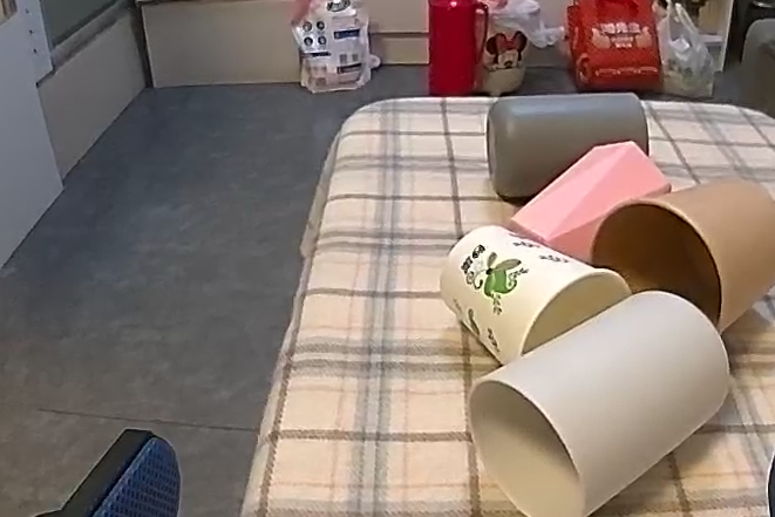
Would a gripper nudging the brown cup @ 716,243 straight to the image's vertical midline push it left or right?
left
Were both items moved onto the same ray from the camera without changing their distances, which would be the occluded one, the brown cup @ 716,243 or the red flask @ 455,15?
the red flask
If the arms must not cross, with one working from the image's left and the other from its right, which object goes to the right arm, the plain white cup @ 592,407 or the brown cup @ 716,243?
the brown cup
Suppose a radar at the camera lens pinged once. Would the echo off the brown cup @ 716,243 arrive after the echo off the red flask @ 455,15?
no
